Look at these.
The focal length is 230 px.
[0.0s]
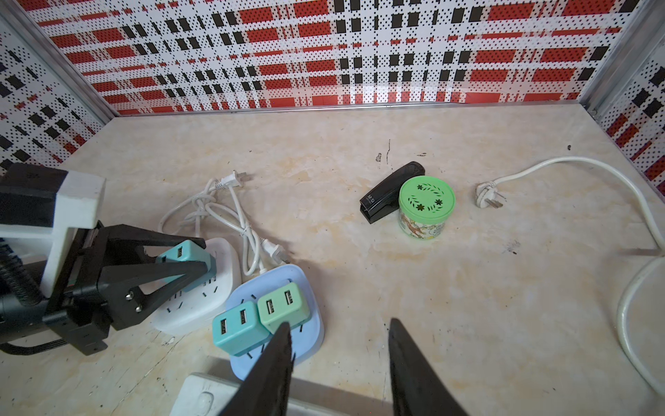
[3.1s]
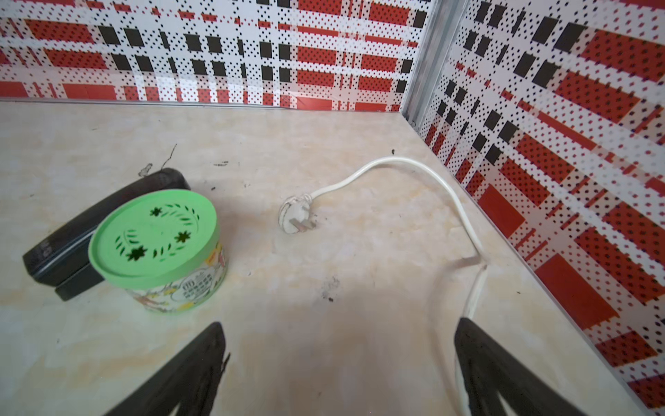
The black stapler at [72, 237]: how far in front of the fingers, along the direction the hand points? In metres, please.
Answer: That'd be 0.065 metres.
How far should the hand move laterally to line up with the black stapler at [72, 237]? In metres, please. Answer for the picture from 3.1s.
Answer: 0.170 metres left, more or less.
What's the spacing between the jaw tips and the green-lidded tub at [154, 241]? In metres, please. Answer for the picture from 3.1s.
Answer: I'd put it at 0.125 metres.
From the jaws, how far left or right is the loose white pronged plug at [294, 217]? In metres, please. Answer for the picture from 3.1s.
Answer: Something like 0.035 metres left.
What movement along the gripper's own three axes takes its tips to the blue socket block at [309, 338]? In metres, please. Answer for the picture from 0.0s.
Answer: It needs 0.026 metres left, 0.135 metres down and 0.092 metres forward.
